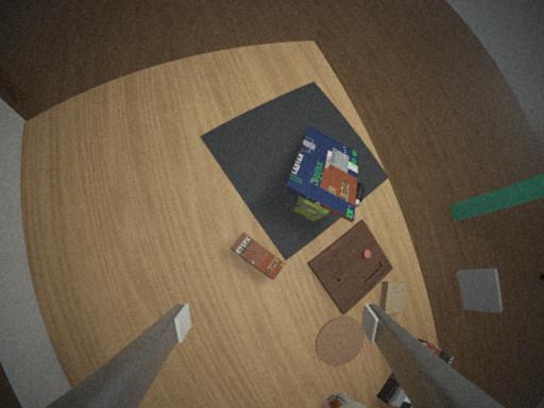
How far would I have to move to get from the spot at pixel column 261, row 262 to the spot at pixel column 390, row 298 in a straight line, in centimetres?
approximately 27 centimetres
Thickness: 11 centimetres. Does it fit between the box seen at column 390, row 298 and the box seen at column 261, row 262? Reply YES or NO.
YES
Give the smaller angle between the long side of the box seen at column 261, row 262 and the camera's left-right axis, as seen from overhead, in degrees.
approximately 36 deg
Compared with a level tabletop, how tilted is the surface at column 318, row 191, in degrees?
approximately 25 deg
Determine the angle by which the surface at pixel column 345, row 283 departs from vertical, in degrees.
approximately 89 deg
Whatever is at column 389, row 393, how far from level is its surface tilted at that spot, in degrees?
approximately 89 deg
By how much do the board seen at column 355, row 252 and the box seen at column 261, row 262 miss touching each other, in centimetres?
approximately 5 centimetres
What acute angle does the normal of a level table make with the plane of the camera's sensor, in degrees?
approximately 73 deg
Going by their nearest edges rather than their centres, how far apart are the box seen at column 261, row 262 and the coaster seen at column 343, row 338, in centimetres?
approximately 14 centimetres
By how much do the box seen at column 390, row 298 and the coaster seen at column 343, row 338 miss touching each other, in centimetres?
approximately 5 centimetres
